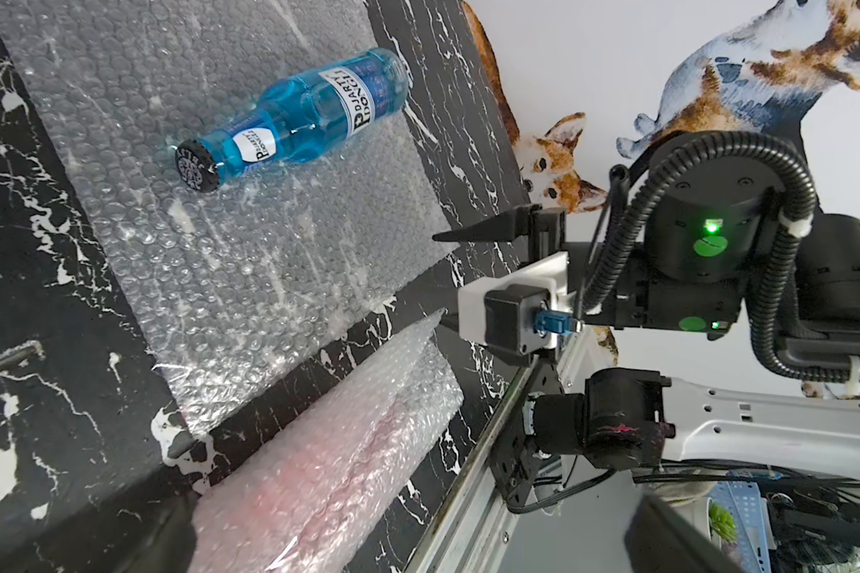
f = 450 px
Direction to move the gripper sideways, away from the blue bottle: right.
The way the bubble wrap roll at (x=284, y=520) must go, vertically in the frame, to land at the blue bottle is up.
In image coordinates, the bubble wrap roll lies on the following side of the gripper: left.
